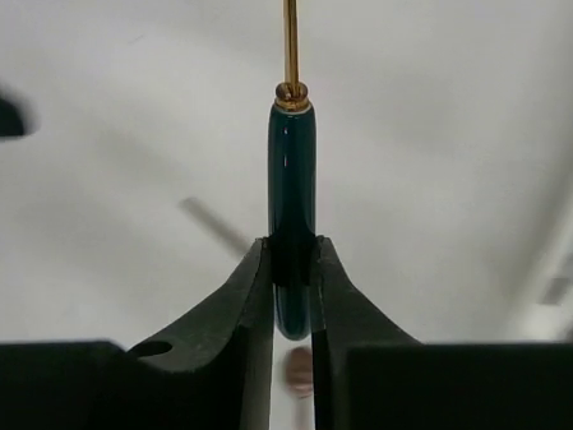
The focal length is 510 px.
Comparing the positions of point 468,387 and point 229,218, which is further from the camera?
point 229,218

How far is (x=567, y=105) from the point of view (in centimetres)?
26.7

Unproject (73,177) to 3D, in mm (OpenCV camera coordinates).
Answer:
(-172, -30, 415)

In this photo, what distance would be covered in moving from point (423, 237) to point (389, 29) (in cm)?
13.2

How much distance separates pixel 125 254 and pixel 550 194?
0.974ft

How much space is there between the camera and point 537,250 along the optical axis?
0.895 ft

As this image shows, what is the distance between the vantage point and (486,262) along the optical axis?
11.19 inches

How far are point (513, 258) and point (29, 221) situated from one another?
377 mm

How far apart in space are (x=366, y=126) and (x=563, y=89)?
11.4 cm

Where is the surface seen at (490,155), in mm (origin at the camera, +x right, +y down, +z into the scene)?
(118, -35, 284)

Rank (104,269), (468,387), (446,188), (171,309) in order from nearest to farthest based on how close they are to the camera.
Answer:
(468,387) → (446,188) → (171,309) → (104,269)

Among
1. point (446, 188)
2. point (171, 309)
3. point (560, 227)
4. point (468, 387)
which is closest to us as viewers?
point (468, 387)

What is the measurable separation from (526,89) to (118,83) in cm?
29.8

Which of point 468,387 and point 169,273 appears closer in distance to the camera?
point 468,387

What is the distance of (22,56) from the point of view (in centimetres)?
44.4

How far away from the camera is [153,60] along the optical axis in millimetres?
385

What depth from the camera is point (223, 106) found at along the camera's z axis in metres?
0.358

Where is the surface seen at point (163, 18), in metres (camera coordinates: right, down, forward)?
(-0.094, -0.150, 0.382)

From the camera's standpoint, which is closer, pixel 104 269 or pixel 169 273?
pixel 169 273

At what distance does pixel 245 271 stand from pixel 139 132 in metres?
0.301

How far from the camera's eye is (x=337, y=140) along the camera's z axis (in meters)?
0.323

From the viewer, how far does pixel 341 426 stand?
1.22 inches

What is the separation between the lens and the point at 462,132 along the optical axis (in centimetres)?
29.0
